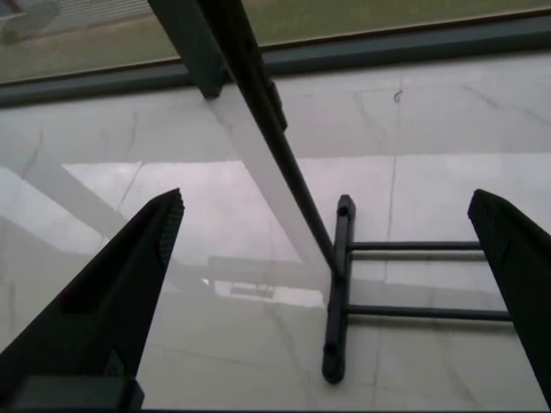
Q1. How far back from the lens is the spot at (389, 238)?
A1. 79.4 cm from the camera.

Q2. Which one is more in the foreground, the spot at (76, 139) or the spot at (292, 383)?
A2. The spot at (292, 383), by the look of it.

Q3. Taking the spot at (310, 179) as the reference, how far behind it is the spot at (31, 129) in depth?
A3. By about 56.6 cm.

Q4. From the camera, how far is the spot at (154, 51)?
A4. Looks like 134.7 cm.

Q5. What's the camera's distance to the spot at (400, 213)?
A5. It's about 81.7 cm away.

